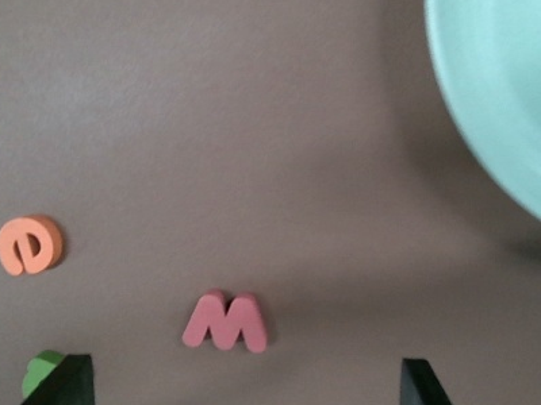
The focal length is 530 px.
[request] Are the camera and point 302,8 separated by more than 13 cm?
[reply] yes
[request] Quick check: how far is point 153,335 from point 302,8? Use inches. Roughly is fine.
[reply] 6 in
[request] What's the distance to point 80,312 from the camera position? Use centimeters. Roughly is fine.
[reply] 24 cm
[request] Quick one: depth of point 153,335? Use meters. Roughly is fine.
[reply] 0.24 m
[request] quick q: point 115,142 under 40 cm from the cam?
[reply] yes
